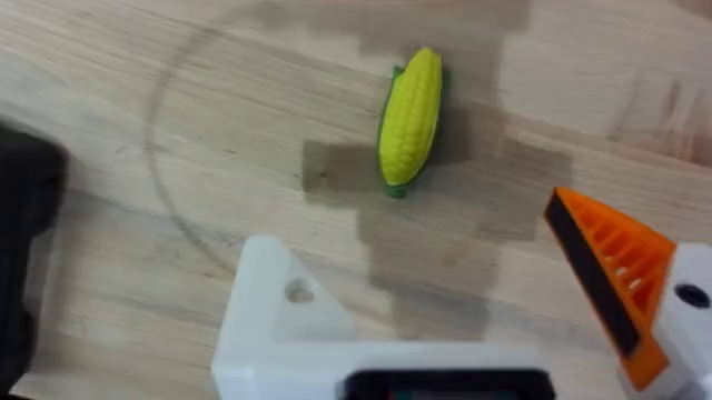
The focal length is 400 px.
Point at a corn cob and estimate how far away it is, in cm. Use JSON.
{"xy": [411, 116], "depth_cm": 23.7}
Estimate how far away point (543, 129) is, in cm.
27.2
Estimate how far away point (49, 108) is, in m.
0.285
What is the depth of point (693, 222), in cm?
28.1
